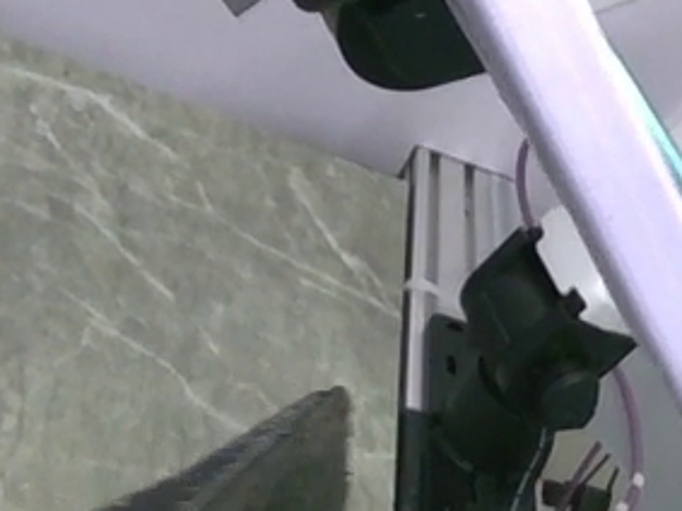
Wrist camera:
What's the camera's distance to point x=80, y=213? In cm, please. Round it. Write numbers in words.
sixty-six centimetres
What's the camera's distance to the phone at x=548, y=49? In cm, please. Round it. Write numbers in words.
twelve centimetres
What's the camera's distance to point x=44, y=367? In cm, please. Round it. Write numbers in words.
fifty-seven centimetres
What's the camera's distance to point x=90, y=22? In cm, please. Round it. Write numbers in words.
seventy-eight centimetres
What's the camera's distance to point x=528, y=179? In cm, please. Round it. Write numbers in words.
eighty-two centimetres
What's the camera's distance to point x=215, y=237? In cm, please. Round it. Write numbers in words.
sixty-eight centimetres
